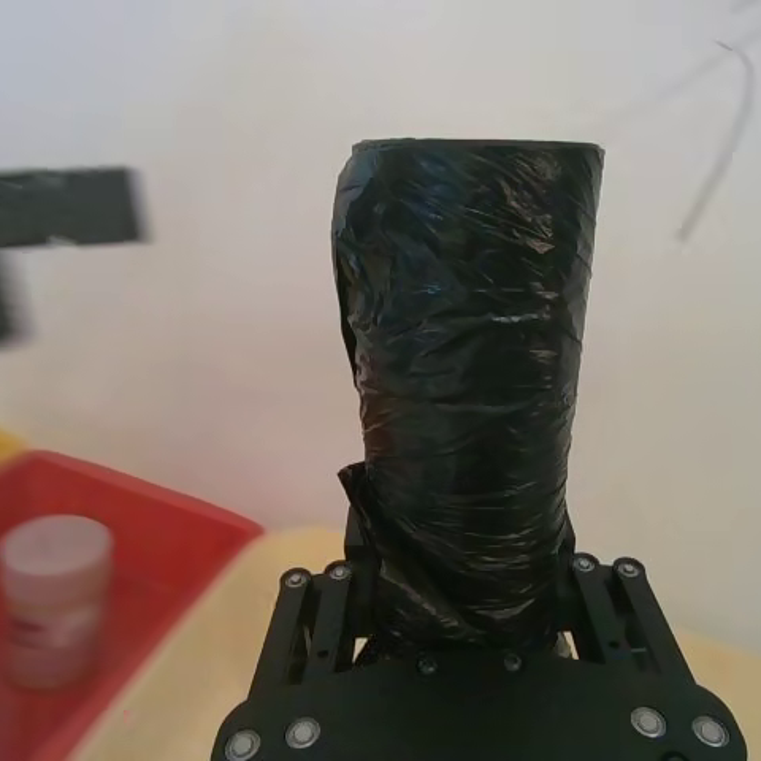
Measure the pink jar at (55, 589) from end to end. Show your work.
Actual size ≈ 9.1 cm
Opposite edges: (55, 516), (55, 687)
Size in the image = 687 − 516 = 171 px
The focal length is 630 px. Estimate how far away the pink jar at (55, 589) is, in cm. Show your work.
Distance = focal length × actual size / size in the image = 630 × 9.1 / 171 = 33.5 cm
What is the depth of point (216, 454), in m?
0.489
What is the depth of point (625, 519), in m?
0.445
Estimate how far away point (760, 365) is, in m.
0.402
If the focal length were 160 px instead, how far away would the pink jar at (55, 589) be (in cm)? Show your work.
Distance = focal length × actual size / size in the image = 160 × 9.1 / 171 = 8.5 cm
